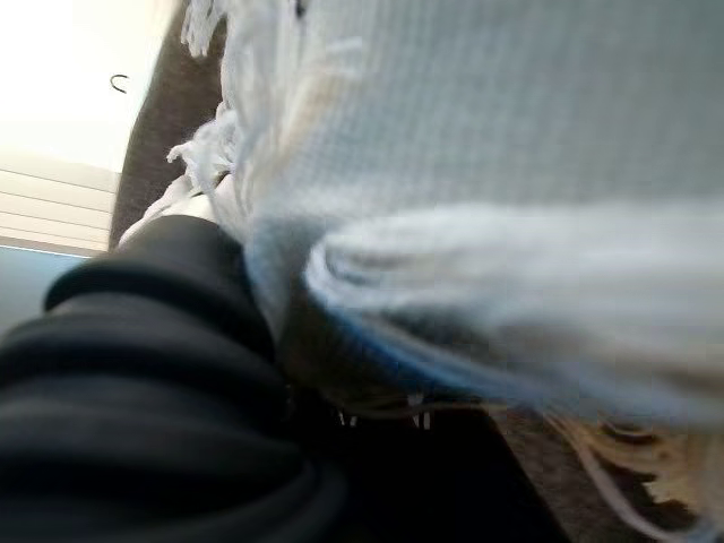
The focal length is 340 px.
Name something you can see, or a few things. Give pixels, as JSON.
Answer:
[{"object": "cushion", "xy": [509, 112]}]

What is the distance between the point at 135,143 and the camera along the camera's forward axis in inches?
21.87

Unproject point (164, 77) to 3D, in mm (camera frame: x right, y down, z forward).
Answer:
(-257, -305, 518)

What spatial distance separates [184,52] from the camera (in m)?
0.496

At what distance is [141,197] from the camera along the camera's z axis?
561mm

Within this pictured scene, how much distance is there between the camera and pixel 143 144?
1.814 feet

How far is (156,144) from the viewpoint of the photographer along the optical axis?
1.796 ft

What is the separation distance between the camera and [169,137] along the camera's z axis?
0.539 metres

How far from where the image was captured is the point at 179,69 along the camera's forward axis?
50.7 centimetres

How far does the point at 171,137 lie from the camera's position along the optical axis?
53.8cm
